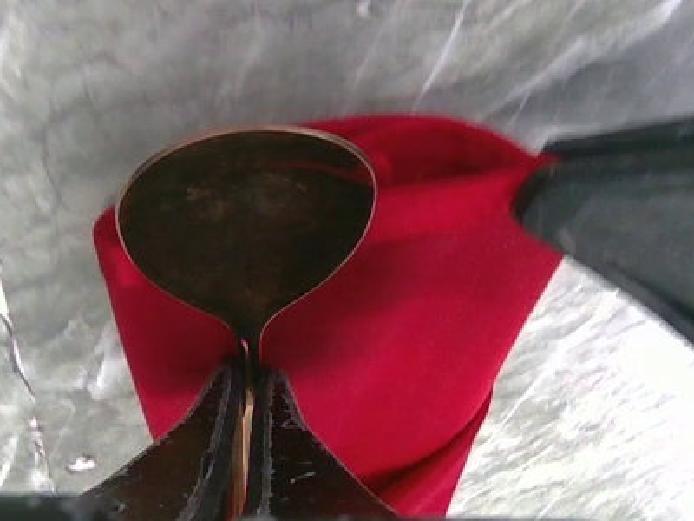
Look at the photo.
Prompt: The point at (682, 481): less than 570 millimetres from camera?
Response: Yes.

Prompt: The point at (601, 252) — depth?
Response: Its depth is about 129 millimetres.

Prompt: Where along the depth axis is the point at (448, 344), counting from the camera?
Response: Its depth is about 155 millimetres.

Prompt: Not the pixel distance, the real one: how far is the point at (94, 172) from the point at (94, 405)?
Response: That's roughly 60 millimetres.

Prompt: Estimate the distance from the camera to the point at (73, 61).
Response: I'd say 103 millimetres.

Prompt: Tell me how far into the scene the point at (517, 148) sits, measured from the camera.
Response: About 132 millimetres.

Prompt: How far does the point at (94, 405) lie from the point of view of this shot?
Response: I'd estimate 148 millimetres.

